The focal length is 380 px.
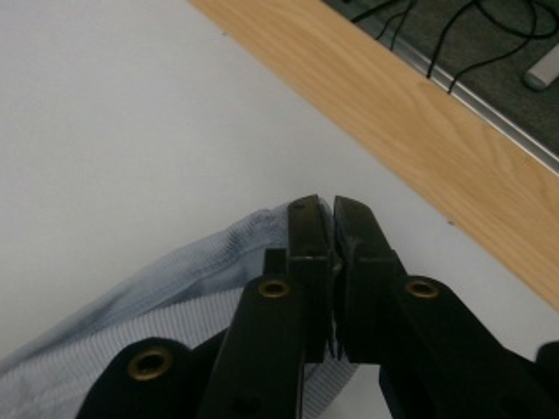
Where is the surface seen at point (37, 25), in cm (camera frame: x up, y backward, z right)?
(12.8, -26.5, -16.8)

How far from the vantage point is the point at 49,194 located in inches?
8.47

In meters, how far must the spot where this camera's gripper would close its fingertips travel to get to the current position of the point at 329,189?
0.116

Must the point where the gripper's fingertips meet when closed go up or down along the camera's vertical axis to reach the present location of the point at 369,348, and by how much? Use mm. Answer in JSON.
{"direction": "down", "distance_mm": 24}

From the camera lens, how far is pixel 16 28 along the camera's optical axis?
26.3 cm

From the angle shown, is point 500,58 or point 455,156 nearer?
point 455,156

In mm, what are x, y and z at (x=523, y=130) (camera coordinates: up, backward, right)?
(221, -1034, 678)

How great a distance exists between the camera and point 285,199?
22.1 cm

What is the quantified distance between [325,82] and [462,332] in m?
0.250

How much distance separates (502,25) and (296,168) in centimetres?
132.4

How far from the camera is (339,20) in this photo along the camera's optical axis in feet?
1.013

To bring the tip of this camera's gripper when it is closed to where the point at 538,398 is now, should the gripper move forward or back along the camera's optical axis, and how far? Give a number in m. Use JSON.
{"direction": "back", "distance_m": 0.065}

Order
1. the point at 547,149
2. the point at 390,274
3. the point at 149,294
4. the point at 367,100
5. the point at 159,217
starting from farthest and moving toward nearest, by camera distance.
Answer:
the point at 547,149 > the point at 367,100 > the point at 159,217 > the point at 149,294 > the point at 390,274

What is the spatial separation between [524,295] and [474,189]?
77 millimetres

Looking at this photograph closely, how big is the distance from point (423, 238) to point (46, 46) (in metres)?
0.275

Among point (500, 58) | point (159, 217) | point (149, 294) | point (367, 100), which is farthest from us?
point (500, 58)

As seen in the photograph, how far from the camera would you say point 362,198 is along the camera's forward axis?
0.223 m

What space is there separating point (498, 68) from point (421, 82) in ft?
3.457

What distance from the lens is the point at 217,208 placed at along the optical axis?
21.6 centimetres

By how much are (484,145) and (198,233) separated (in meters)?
0.207

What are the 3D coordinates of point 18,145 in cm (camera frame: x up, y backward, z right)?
(3.8, -22.7, -15.5)

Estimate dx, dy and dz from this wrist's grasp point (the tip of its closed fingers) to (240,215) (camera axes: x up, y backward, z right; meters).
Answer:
(0.003, -0.103, -0.033)

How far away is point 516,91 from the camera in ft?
3.579

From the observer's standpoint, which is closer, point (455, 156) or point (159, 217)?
point (159, 217)

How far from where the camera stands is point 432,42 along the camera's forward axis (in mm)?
1154

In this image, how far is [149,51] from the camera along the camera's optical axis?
26.1 centimetres
